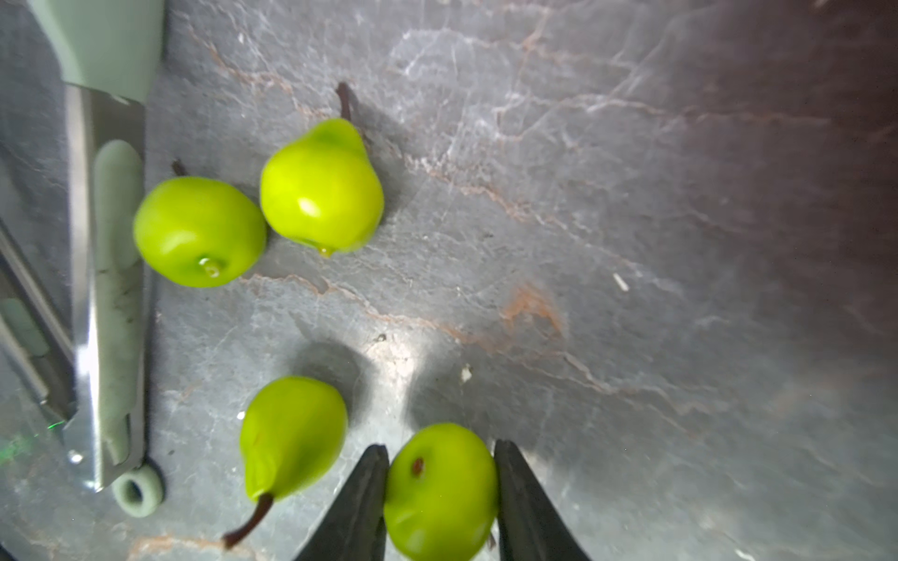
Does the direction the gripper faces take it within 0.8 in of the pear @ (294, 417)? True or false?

False.

